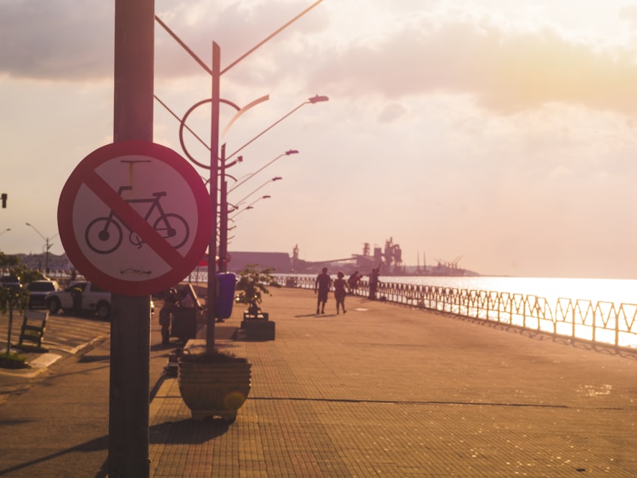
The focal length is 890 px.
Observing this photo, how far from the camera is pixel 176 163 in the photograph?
13.4ft

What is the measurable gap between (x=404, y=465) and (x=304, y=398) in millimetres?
4103

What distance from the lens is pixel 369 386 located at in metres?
13.6

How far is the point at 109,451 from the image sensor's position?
4.07 m

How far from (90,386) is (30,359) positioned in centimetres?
466

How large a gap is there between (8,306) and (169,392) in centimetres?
817

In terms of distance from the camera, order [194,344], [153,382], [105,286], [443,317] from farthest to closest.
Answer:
[443,317] → [194,344] → [153,382] → [105,286]

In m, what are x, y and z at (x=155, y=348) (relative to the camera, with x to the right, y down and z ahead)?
(-4.01, 2.69, 21.88)

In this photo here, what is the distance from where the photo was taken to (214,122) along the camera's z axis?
1380 cm

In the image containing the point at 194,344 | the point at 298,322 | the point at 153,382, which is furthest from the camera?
the point at 298,322

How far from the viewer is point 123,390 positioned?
4047mm

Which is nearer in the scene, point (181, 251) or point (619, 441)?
point (181, 251)

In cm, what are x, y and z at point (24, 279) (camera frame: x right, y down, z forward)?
(-674, 93, 2045)

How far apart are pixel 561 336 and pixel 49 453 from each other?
68.9 feet

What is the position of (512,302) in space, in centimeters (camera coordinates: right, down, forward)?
(764, 250, 3490)

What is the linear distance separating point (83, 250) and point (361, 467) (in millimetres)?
4611

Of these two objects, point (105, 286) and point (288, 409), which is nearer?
point (105, 286)

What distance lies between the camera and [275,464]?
7909 millimetres

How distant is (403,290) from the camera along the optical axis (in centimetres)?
5502

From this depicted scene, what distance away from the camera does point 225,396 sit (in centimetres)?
993

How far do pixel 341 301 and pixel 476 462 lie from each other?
99.2ft

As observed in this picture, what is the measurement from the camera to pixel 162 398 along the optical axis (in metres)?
11.7

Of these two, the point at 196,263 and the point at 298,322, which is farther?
the point at 298,322
